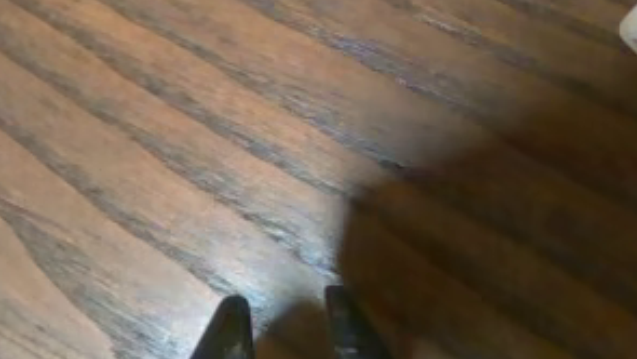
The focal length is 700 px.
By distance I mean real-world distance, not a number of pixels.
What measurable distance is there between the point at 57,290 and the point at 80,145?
0.093ft

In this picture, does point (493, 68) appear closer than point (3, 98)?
Yes

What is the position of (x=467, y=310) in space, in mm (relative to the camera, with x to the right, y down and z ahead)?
(23, 20, 114)

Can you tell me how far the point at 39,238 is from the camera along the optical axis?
0.444ft

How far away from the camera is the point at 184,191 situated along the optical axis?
126 millimetres

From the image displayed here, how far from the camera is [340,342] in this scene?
8.1 centimetres

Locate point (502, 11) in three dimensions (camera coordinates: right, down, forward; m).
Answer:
(0.028, -0.026, 0.109)

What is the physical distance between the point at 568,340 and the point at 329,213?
0.134ft

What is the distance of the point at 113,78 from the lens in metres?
0.129

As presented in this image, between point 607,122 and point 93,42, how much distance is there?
3.56 inches

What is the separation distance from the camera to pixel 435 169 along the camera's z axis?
114mm

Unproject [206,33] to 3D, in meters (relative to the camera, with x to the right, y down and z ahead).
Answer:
(-0.020, -0.026, 0.123)

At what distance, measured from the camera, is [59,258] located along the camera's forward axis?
0.441 feet

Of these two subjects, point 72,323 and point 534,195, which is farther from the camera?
point 72,323

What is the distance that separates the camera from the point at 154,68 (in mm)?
126

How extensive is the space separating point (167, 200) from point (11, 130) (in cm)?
3.7

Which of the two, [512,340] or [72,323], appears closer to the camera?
[512,340]

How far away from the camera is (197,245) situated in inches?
4.96

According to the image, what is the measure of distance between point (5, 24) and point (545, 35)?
0.102 m

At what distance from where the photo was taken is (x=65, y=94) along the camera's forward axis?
0.132 metres

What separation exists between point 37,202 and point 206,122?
0.039m
